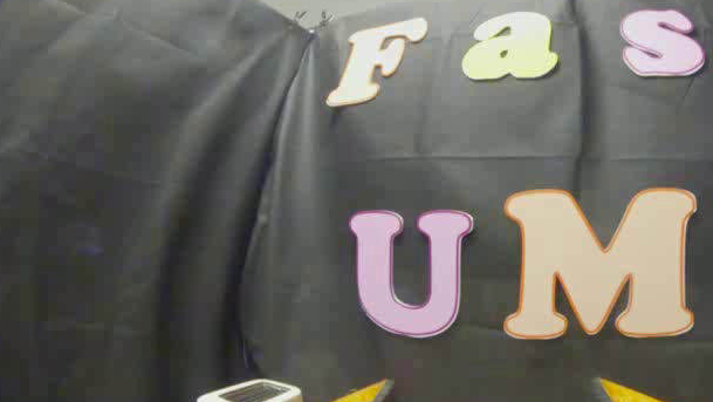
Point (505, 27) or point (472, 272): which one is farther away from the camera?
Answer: point (505, 27)
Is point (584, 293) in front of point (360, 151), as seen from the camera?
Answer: yep
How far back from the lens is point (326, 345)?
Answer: 84.9cm
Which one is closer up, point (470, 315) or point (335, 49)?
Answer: point (470, 315)
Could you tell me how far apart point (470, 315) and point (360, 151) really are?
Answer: 49.6cm
